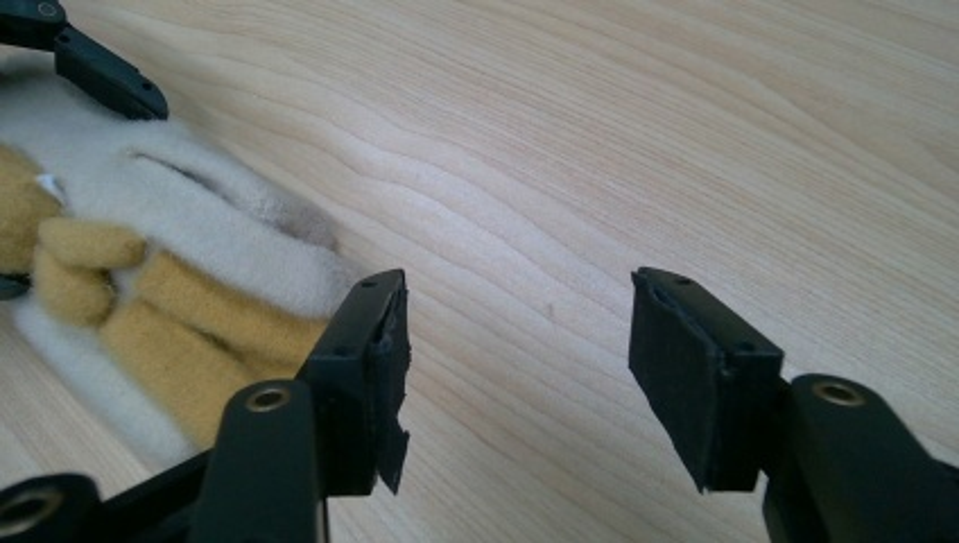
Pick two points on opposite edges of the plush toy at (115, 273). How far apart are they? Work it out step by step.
Actual size ~ 8.9 cm
Edge pixels: (57, 369), (198, 139)
Size in the image = sqrt((198 - 57)**2 + (369 - 139)**2) = 270 px
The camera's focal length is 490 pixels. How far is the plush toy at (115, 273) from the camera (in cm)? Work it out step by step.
Depth = focal length * actual size / size in the image = 490 * 8.9 / 270 = 16.2 cm
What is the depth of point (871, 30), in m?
0.214
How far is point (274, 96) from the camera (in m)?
0.220
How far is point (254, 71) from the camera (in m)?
0.228
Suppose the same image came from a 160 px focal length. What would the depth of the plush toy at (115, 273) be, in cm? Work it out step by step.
Depth = focal length * actual size / size in the image = 160 * 8.9 / 270 = 5.3 cm
